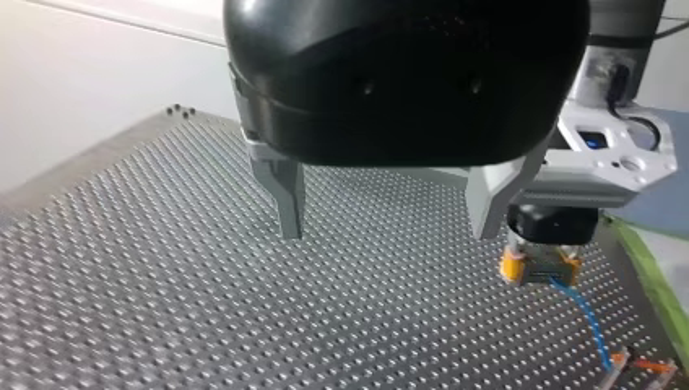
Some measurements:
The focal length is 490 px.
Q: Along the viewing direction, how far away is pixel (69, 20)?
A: 141.3 cm
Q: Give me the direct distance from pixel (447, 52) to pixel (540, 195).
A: 27.0 cm
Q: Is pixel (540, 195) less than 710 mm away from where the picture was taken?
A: Yes
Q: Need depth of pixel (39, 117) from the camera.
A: 159.5 cm
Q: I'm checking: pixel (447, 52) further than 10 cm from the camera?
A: No
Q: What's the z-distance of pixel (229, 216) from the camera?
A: 62.8 cm
